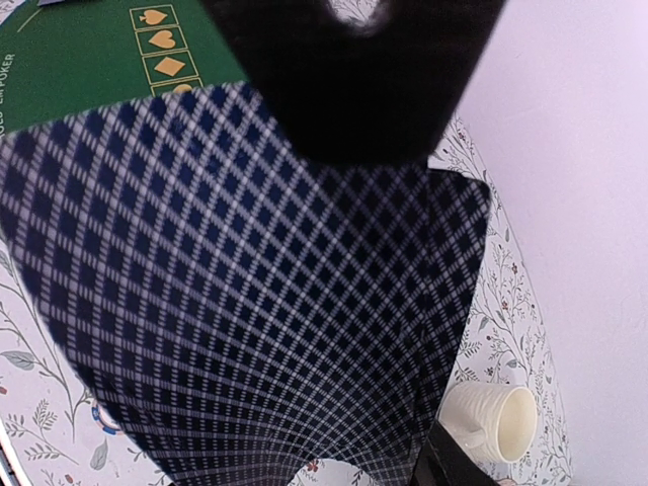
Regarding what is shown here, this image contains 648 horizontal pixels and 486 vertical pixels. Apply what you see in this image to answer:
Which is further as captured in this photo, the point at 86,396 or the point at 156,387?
the point at 86,396

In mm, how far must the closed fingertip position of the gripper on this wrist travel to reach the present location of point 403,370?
43

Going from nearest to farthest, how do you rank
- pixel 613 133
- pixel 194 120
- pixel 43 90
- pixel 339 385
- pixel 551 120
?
pixel 194 120
pixel 339 385
pixel 43 90
pixel 613 133
pixel 551 120

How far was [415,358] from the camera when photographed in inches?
2.42

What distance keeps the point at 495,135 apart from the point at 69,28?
2.057 ft

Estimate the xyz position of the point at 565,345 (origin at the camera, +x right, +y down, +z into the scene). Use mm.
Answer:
(417, 183, 482)

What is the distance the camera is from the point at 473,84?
0.510m

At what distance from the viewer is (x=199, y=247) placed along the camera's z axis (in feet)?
0.149

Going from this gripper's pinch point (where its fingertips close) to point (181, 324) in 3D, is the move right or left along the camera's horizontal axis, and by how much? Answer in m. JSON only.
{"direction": "left", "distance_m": 0.023}

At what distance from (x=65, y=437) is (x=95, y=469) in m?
0.034

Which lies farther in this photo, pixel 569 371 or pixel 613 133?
pixel 569 371

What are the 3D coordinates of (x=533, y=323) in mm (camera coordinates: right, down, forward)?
(348, 139, 497)

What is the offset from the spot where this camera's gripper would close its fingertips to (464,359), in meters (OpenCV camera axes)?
(0.174, 0.099, 0.303)

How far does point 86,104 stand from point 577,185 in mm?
629

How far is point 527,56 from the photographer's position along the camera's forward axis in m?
0.418

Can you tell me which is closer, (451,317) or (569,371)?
(451,317)

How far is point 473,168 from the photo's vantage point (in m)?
0.521

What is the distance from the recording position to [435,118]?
34 millimetres

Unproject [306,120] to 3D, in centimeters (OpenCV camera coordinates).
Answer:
(-0.2, -1.3, 3.6)

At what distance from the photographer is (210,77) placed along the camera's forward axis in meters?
0.334

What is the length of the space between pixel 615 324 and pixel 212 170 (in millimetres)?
609

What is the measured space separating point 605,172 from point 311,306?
0.525 m

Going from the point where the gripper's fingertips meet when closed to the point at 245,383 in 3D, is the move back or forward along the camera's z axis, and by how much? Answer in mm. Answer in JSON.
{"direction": "back", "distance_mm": 37}

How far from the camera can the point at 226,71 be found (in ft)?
1.135

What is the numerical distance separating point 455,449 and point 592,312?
0.548m

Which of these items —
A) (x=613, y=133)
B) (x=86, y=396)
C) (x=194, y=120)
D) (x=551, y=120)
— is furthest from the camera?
(x=551, y=120)

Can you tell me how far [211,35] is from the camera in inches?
13.81
